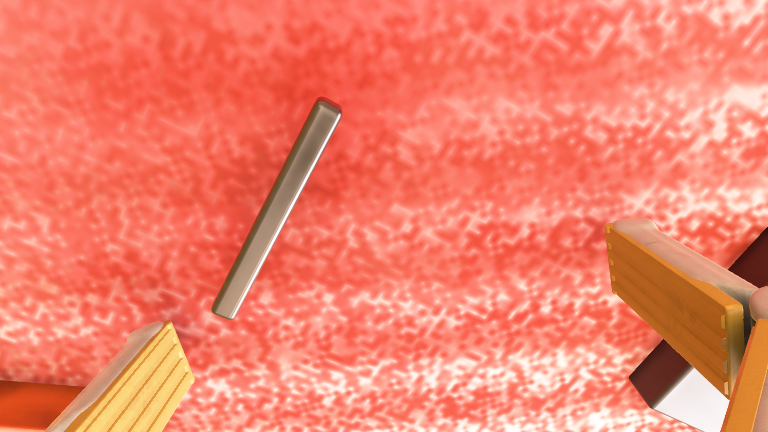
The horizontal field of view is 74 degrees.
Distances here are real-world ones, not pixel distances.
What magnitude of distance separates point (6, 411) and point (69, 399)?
1.9 centimetres

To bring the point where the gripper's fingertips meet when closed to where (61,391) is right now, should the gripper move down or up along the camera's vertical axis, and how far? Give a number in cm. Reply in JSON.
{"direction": "down", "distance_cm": 3.6}

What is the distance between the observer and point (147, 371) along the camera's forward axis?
0.498 feet

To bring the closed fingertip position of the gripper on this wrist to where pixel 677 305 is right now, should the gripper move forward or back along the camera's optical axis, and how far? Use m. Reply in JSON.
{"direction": "back", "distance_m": 0.045}

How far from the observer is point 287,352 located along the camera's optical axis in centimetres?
19.4

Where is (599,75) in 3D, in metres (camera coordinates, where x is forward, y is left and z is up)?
(0.158, -0.067, 0.044)

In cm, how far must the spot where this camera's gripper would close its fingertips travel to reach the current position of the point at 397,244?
2.1

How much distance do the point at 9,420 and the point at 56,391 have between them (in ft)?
0.055

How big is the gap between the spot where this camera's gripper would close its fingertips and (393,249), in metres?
0.020

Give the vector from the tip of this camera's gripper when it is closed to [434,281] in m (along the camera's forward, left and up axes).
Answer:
(0.015, -0.017, 0.006)

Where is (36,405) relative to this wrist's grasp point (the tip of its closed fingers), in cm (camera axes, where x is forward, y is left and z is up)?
(1.3, 12.7, -3.9)

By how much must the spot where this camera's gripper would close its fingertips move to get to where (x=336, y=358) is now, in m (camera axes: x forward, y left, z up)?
(0.027, 0.020, -0.026)

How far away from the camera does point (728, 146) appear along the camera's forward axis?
171 mm

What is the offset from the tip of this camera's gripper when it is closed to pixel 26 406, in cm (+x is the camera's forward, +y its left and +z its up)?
(1.2, 13.0, -3.9)

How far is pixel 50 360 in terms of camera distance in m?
0.188

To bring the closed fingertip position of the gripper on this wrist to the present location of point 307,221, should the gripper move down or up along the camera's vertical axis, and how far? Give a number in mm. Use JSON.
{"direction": "up", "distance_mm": 28}

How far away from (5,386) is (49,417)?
0.025 meters

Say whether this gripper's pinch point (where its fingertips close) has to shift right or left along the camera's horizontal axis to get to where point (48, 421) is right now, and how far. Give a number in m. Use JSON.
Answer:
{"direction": "left", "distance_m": 0.119}

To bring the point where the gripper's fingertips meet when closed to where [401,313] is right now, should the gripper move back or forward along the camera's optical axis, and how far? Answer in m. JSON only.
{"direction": "forward", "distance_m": 0.020}

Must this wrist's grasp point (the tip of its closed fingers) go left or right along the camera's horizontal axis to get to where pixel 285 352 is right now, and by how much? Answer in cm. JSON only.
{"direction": "left", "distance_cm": 3.9}
